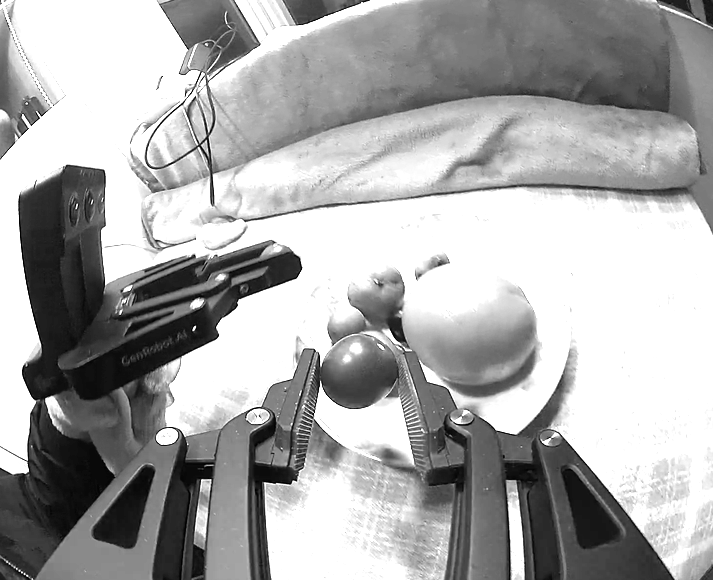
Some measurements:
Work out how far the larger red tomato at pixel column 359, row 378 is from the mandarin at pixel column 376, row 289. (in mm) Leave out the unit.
93
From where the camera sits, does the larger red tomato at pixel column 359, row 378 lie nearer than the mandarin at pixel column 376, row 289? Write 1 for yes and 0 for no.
1
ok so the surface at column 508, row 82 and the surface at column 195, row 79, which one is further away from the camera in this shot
surface at column 195, row 79
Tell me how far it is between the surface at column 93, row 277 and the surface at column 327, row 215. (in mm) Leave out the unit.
258
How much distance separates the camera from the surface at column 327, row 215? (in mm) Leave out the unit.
339
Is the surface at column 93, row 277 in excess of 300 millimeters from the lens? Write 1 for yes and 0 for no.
0
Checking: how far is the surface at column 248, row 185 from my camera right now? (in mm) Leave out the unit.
364
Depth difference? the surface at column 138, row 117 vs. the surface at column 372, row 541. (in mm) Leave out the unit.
246
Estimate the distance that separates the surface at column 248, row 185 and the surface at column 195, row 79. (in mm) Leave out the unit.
244
